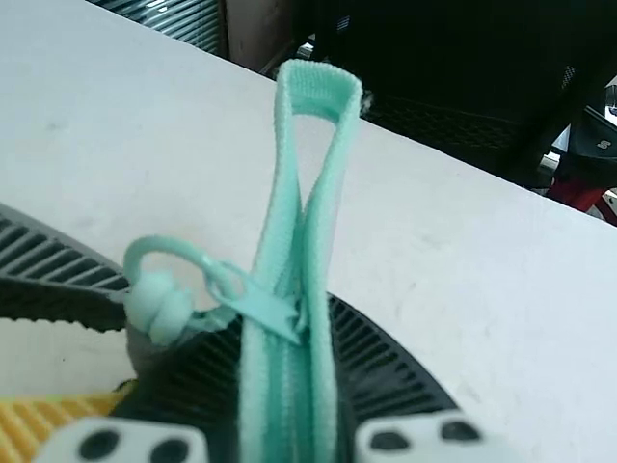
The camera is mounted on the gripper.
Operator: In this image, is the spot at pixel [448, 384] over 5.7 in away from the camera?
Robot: yes
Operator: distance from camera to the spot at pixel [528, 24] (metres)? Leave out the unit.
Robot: 0.539
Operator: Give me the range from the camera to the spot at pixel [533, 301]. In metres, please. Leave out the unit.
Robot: 0.364
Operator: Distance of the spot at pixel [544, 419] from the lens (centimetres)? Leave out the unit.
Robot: 30.1
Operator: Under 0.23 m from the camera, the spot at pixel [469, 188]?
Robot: no
